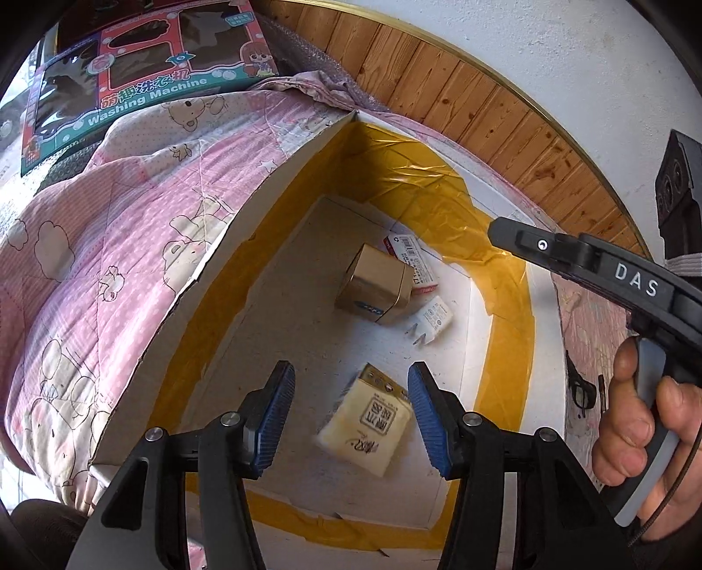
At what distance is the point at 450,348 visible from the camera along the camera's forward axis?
10.58 inches

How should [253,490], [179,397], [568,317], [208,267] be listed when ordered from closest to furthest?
[208,267] → [179,397] → [253,490] → [568,317]

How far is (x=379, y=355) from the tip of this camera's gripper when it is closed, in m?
0.11

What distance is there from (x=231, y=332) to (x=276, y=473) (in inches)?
4.51

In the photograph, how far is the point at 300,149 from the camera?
15.2cm

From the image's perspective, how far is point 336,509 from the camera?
161 mm

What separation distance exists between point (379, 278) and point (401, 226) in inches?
4.66

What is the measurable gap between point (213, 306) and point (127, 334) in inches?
4.38

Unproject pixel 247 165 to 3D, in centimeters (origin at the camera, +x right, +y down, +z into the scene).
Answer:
(-13.2, -16.8, 29.7)

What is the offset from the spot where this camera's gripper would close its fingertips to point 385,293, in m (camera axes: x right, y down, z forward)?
(0.028, -0.037, 0.085)

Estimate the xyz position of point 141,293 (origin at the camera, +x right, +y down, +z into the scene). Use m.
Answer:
(-0.182, -0.003, 0.183)

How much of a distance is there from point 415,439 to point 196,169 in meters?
0.38

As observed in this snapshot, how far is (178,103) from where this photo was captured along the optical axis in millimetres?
249

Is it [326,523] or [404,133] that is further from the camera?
[404,133]

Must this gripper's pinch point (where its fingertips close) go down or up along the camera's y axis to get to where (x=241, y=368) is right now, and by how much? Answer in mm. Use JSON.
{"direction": "down", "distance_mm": 21}

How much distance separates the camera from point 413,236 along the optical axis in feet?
1.01

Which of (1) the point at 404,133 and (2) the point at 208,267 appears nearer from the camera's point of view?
(2) the point at 208,267

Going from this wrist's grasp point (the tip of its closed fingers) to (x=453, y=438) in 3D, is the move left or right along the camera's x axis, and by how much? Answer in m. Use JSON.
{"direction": "right", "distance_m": 0.032}

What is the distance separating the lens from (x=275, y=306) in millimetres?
226

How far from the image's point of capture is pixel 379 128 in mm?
217

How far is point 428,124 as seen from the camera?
1.681 ft

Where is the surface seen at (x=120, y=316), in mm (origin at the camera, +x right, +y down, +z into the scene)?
(-196, 17, 168)

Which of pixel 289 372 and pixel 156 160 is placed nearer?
pixel 289 372

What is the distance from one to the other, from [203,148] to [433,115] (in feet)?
1.59

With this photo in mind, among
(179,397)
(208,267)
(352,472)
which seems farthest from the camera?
(352,472)

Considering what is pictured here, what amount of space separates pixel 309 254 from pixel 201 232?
0.11 m

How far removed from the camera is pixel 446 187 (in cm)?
24.6
